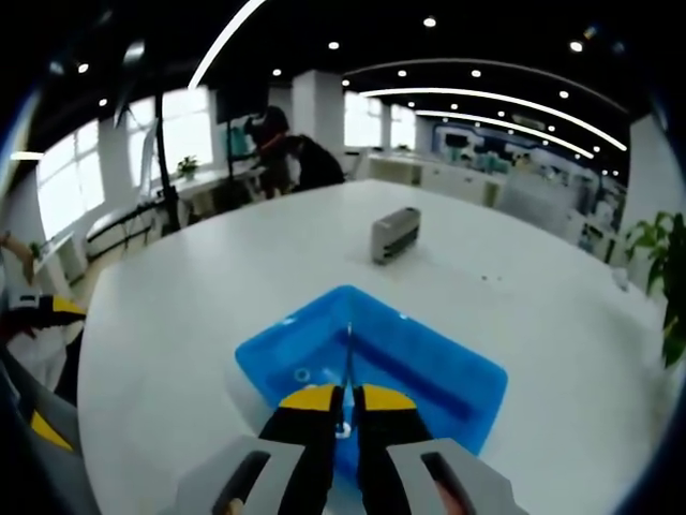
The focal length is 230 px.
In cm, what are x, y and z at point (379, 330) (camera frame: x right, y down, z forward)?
(3.1, 5.3, 20.1)

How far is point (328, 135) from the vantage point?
329.2cm

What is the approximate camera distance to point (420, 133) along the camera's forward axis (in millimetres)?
5037

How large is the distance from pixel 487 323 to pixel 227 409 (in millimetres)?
299

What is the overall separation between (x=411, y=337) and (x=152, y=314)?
1.129ft

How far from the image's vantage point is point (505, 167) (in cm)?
344.8

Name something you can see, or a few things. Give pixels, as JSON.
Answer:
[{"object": "small ring", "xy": [301, 376]}, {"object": "tweezers", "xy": [348, 359]}]

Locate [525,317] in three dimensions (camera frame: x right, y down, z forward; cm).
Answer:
(25.5, 6.3, 24.3)

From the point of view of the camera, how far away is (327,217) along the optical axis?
1.807 feet

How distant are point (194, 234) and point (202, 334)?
15.32 inches

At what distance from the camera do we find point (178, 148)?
8.643 ft

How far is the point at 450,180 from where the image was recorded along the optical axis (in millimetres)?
2104

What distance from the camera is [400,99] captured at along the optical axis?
438.9cm

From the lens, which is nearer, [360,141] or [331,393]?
[331,393]

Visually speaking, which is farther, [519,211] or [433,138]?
[433,138]

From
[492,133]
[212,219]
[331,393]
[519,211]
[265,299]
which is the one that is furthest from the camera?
[492,133]

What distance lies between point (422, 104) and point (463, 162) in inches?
80.92

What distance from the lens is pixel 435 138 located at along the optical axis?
5.026 metres
